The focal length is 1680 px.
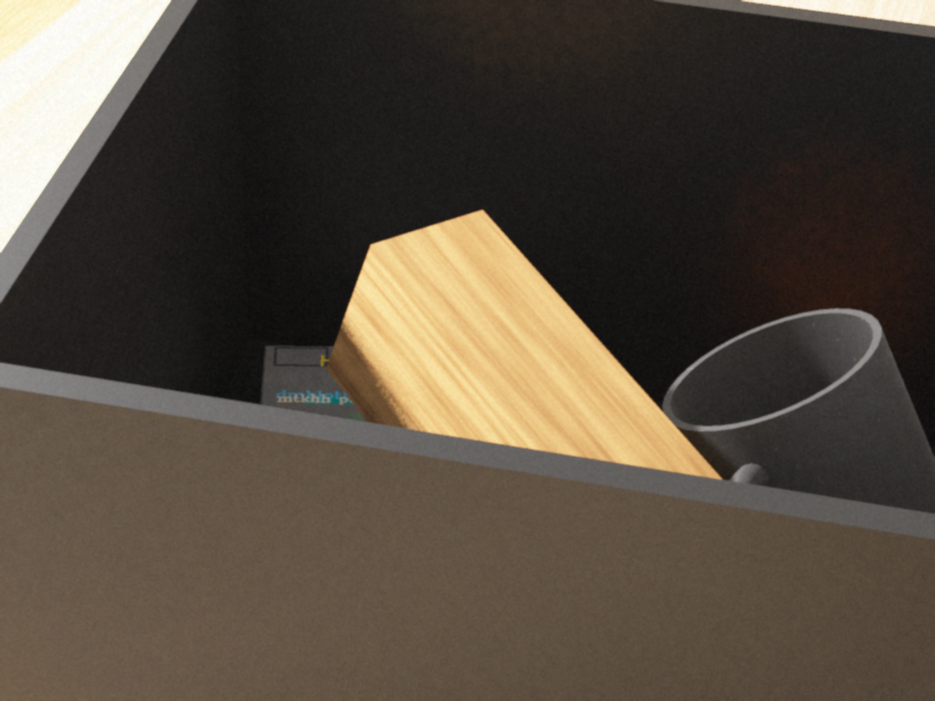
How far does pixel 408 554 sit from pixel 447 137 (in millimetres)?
296

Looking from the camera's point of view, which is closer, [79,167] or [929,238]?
[79,167]

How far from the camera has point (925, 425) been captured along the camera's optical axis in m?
0.808

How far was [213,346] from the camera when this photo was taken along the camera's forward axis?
78.3cm

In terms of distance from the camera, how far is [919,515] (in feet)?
1.537

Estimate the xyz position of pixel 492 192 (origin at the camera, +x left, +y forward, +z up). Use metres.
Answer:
(-0.011, 0.768, 0.072)

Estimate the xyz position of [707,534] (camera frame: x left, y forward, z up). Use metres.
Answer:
(-0.068, 0.476, -0.052)

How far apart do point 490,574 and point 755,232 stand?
306 millimetres

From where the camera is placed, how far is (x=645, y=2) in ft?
2.279

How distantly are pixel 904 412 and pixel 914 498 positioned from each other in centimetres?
3.0

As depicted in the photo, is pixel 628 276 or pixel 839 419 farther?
pixel 628 276

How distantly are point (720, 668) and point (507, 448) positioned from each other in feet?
0.325

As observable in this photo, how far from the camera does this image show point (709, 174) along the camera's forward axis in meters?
0.741

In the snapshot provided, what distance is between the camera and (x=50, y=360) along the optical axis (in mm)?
571

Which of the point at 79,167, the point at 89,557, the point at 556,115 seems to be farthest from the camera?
the point at 556,115

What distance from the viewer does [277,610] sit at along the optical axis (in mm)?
531

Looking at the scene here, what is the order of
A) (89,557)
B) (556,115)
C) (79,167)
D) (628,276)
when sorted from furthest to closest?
(628,276) > (556,115) > (79,167) > (89,557)

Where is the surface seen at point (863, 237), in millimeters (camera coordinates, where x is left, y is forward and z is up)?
(-176, 747, 51)

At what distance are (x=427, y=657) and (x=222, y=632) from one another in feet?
0.221

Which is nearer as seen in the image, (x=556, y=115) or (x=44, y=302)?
(x=44, y=302)

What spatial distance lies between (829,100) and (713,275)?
0.105 meters

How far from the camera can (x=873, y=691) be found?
0.504m

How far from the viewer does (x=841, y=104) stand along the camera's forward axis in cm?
70.8
